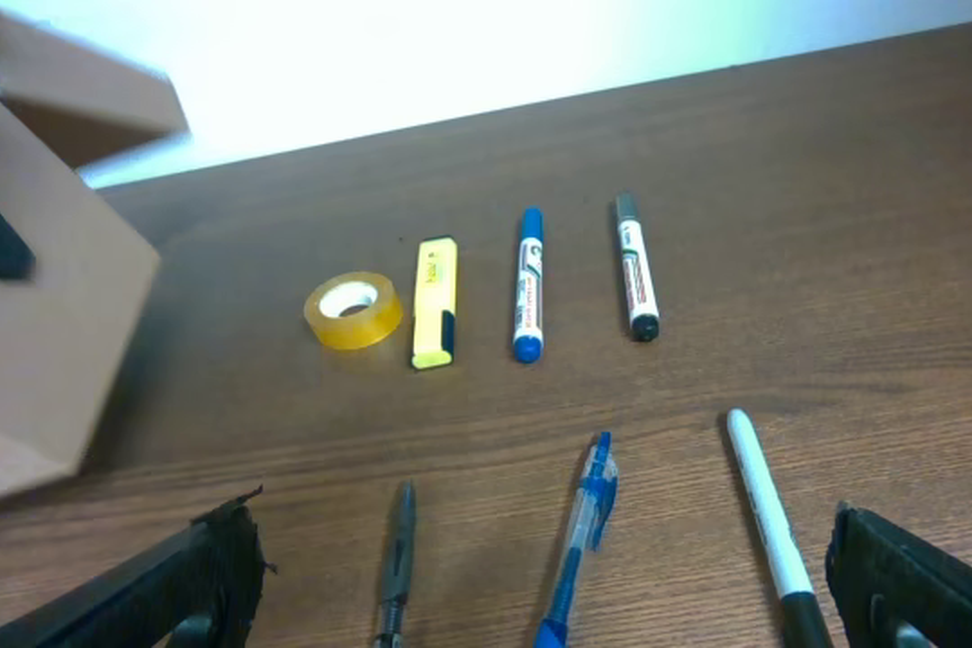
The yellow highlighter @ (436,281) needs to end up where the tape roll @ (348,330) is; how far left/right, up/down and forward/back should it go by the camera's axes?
left by 4.8 cm, down by 3.0 cm, back by 2.1 cm
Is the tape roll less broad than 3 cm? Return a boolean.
false
